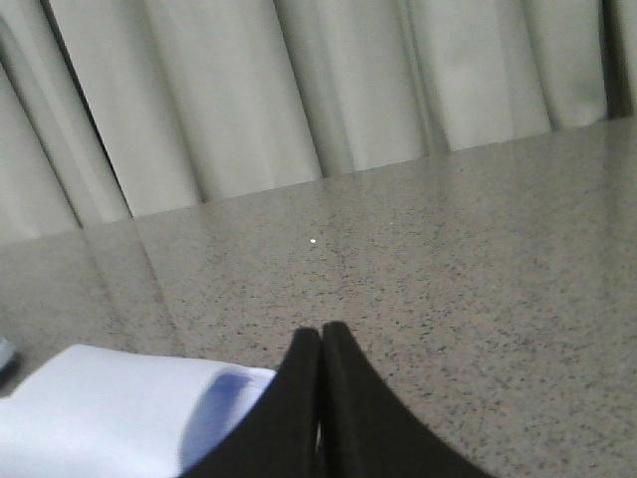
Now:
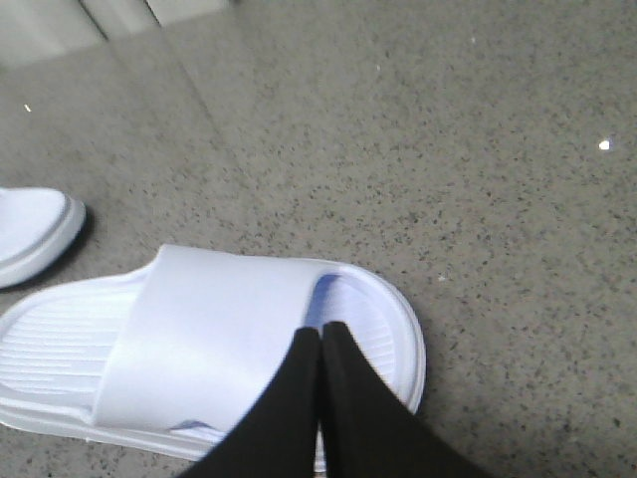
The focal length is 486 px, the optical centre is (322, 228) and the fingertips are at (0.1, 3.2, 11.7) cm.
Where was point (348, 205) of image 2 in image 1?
[272, 337]
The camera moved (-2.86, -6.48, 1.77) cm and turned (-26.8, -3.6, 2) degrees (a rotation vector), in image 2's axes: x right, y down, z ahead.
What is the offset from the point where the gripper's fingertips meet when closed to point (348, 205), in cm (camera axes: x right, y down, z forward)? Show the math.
Same point in image 1: (272, 337)
Lens distortion: small
Corrected for the turn = (272, 337) rotated by (26.8, 3.6, -2) degrees = (303, 107)
Disparity in y = 107 - 205 = -98 px
Pixels from centre = 107 - 228 = -121 px
Depth = (focal length * move down - pixels from centre * move ahead) / disparity = (486 * (-6.48) - (-121) * 1.77) / (-98) = (-3149.28 - (-214.17)) / (-98) = -2935.11 / (-98) = 30.0 cm
Right of the camera = (x - centre x) * depth / focal length = (348 - 322) * 30.0 / 486 = 1.6 cm
Down from the camera = (y - centre y) * depth / focal length = (205 - 228) * 30.0 / 486 = -1.4 cm
From the fingertips = (right, down, depth) - fingertips = (1.6, -1.4, 30.0) - (0.1, 3.2, 11.7) = (1.5, -4.6, 18.3) cm
Between the fingers? no
